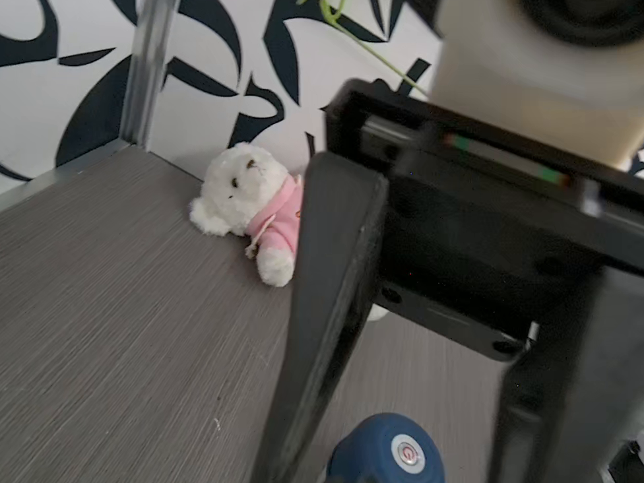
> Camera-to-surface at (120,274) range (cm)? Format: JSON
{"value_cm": 51.4}
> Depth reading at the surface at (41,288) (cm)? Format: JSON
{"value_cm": 45.8}
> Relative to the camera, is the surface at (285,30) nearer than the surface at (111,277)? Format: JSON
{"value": false}
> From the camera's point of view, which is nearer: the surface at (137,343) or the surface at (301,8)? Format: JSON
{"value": "surface at (137,343)"}
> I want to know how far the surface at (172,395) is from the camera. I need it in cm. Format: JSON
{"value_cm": 42.7}
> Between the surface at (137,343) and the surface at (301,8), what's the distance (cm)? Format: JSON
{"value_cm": 46.6}
